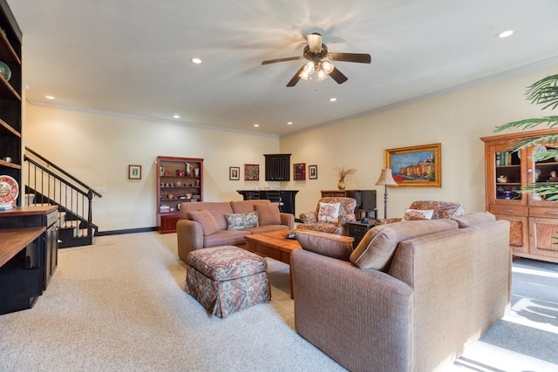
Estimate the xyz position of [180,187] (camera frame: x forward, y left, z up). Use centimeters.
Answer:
(703, 266, -5)

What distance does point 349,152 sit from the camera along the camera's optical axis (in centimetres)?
661

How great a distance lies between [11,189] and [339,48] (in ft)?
13.4

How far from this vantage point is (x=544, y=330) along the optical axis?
2092mm

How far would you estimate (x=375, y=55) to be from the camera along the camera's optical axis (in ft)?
11.6

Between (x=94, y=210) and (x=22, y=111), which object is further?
(x=94, y=210)

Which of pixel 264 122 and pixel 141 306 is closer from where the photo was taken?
pixel 141 306

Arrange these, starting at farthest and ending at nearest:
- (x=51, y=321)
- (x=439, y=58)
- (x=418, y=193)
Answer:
1. (x=418, y=193)
2. (x=439, y=58)
3. (x=51, y=321)

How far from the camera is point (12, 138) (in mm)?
2875

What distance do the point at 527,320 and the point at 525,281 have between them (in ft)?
3.97

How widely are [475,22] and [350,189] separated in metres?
4.21

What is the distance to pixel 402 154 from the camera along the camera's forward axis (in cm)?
548

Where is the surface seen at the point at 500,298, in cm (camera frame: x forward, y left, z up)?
(216, -185, -94)

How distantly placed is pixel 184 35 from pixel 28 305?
3.25 metres

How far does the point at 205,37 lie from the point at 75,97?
12.2 ft

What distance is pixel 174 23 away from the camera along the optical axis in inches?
112

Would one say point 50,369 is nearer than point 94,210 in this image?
Yes

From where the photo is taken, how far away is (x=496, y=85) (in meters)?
4.20

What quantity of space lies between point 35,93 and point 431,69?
22.9ft

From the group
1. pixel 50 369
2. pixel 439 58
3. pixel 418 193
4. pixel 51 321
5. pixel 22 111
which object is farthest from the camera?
pixel 418 193

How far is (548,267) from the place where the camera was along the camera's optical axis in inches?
143

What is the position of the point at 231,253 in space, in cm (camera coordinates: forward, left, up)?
(271, 50, -70)

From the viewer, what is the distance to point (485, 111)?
4320 millimetres
